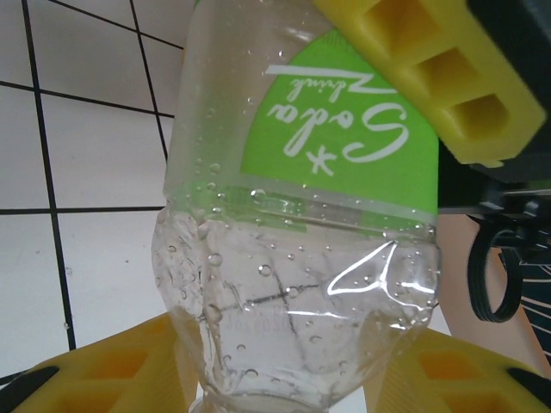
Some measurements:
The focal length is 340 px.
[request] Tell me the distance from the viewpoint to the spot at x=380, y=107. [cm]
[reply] 6.2 cm.
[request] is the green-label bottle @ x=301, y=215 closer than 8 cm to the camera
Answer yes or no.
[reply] Yes.
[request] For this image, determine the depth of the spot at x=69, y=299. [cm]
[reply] 22.3 cm.
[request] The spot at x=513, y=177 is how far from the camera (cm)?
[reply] 7.5 cm.
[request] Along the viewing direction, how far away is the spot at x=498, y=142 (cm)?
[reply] 6.5 cm.
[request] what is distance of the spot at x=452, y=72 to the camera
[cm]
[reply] 6.1 cm.
